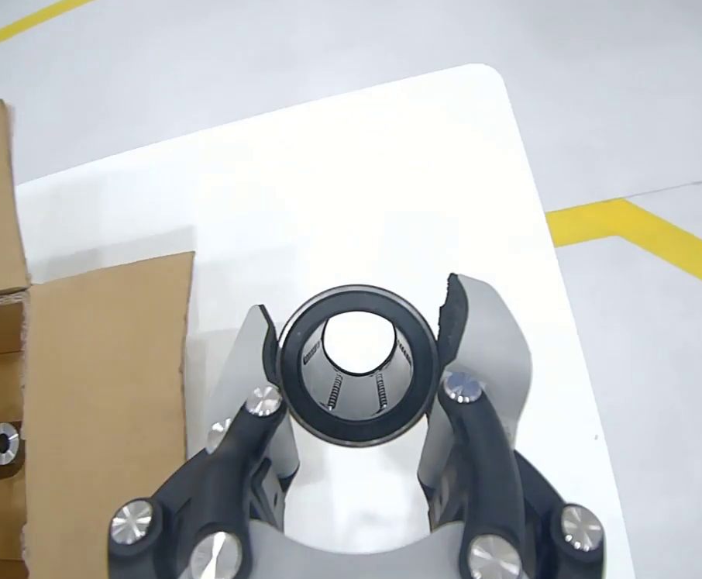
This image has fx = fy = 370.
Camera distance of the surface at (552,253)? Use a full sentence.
In camera coordinates, the surface at (552,253) has a depth of 13 in.
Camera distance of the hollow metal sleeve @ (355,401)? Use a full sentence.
In camera coordinates, the hollow metal sleeve @ (355,401) has a depth of 5 in.
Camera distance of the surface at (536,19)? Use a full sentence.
In camera coordinates, the surface at (536,19) has a depth of 44 in.
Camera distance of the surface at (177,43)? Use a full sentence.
In camera coordinates, the surface at (177,43) has a depth of 54 in.
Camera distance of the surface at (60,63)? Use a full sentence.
In camera coordinates, the surface at (60,63) has a depth of 58 in.
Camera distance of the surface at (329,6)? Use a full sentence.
In camera coordinates, the surface at (329,6) has a depth of 50 in.
